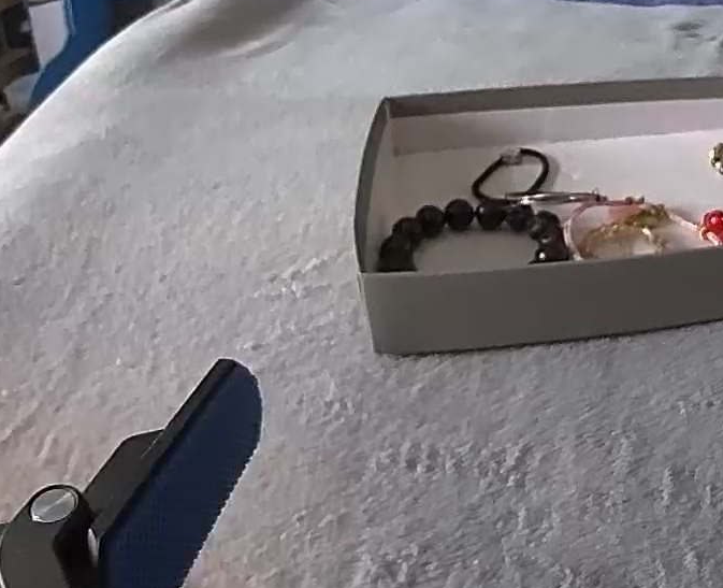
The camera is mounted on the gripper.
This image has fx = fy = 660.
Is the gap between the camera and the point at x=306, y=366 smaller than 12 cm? No.
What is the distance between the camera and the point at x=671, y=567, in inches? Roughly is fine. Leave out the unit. 6
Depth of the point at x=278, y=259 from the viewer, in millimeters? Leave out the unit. 304
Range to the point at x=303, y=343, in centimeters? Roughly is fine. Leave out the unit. 25
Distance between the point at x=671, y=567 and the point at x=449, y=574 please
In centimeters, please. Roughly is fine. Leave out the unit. 6
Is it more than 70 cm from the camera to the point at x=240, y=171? No.
